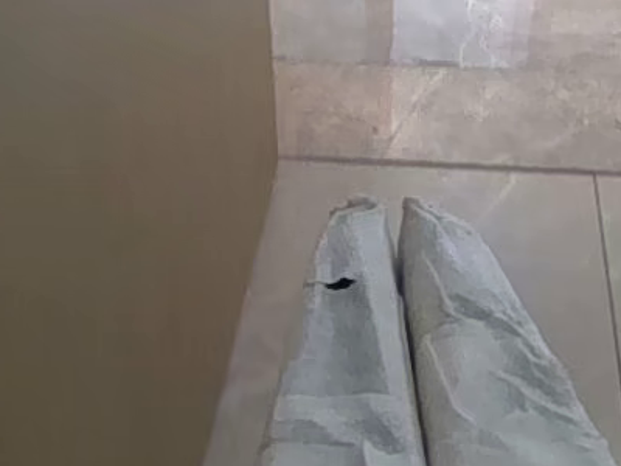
Q: Of pixel column 390, row 109 and pixel column 603, row 241, which sits deeper in the scene?
A: Pixel column 390, row 109.
Q: Looking at this photo, is pixel column 52, row 48 farther from the camera than pixel column 140, row 269?
A: No.
Q: If you stretched a string from pixel column 390, row 109 straight to pixel column 112, row 59, how long would it be?
A: 83.0 centimetres.
Q: How much farther away does pixel column 333, row 62 sit than pixel column 112, row 59?
A: 89.8 centimetres.
Q: Between pixel column 275, row 213 and pixel column 140, row 269, how far is it?
A: 54.5 centimetres.
Q: What distance is pixel column 275, row 213 from the camera at?
A: 123.5 centimetres.
